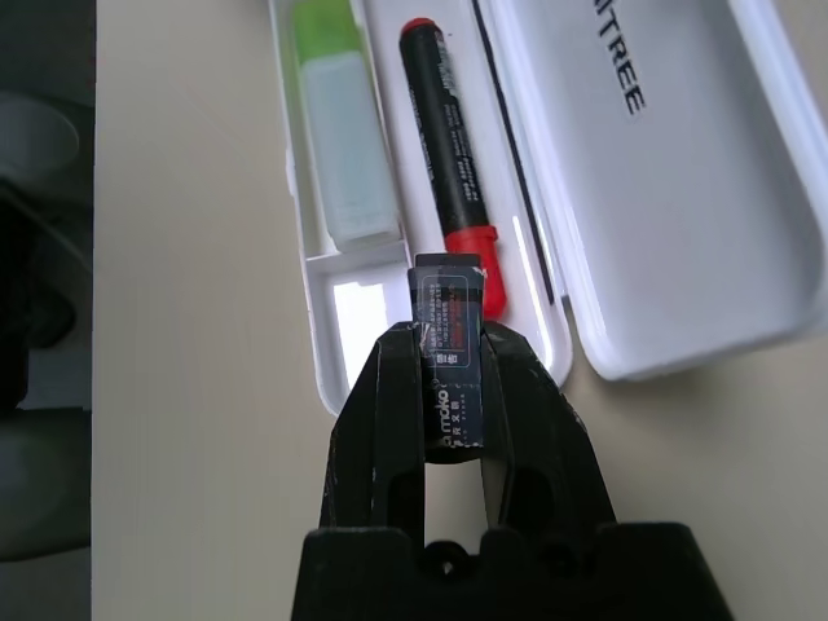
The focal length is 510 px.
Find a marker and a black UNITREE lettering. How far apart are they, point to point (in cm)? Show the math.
Marker: pixel (470, 233), depth: about 17.7 cm
Black UNITREE lettering: pixel (611, 32), depth: about 14.9 cm
Gap across the image: about 6.7 cm
Depth gap = 17.7 - 14.9 = 2.8 cm
Straight-line distance = sqrt(gap across the image^2 + depth gap^2) = sqrt(6.7^2 + 2.8^2) = 7.3 cm
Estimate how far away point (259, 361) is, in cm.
18.8
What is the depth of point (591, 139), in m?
0.162
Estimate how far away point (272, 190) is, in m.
0.205
